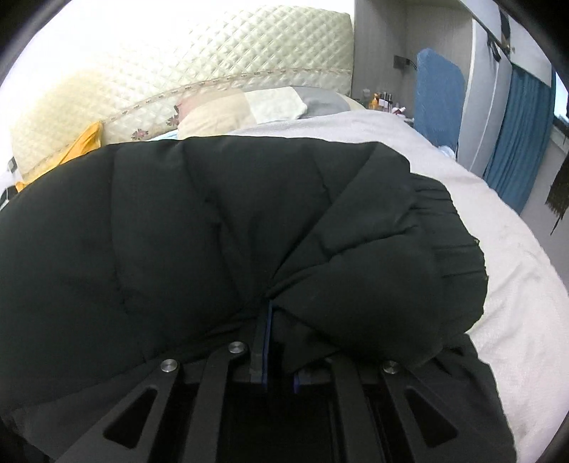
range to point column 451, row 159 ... 17.0 inches
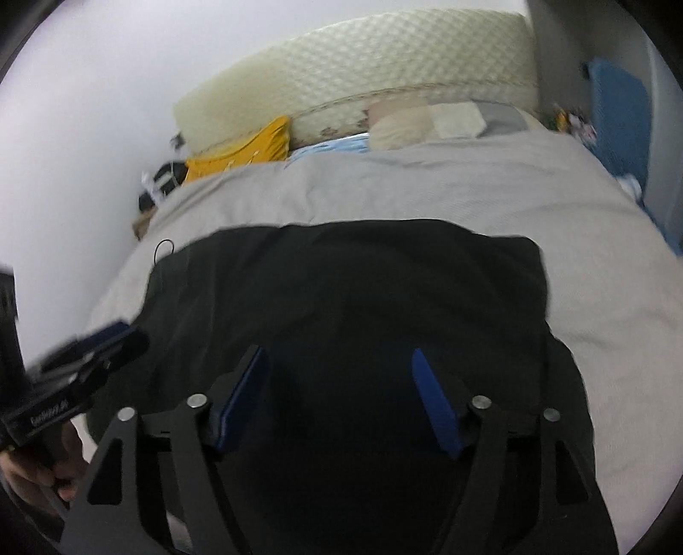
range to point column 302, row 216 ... 22.9 inches
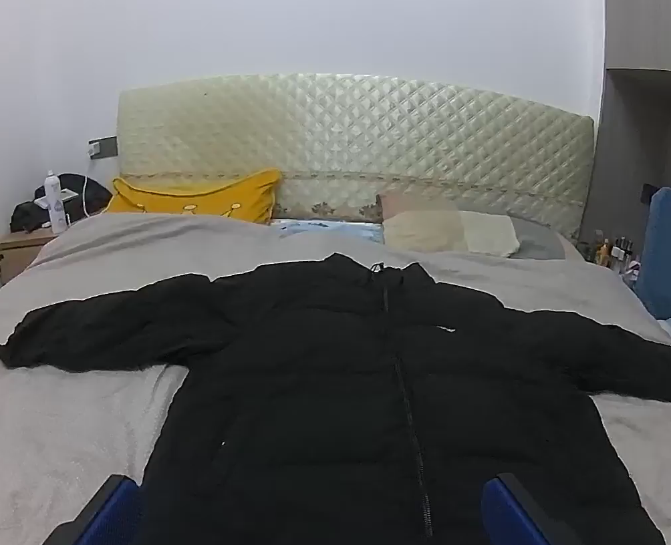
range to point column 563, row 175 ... 52.3 inches
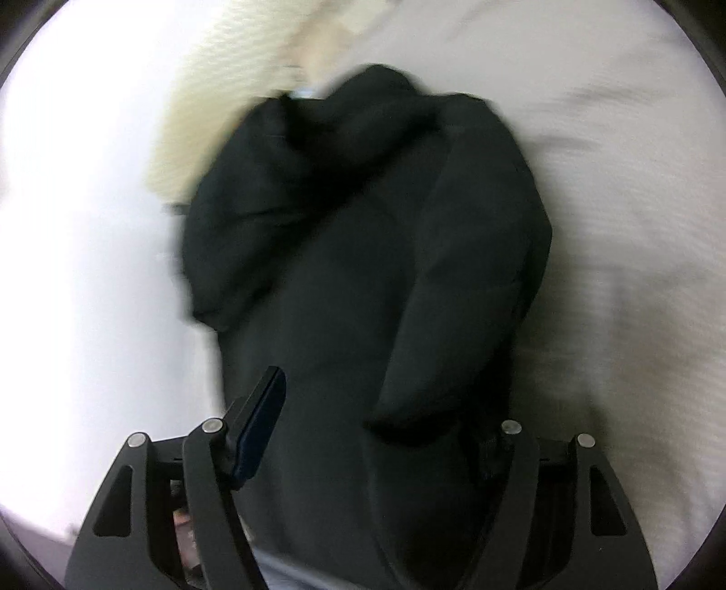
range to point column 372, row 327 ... 7.4 inches
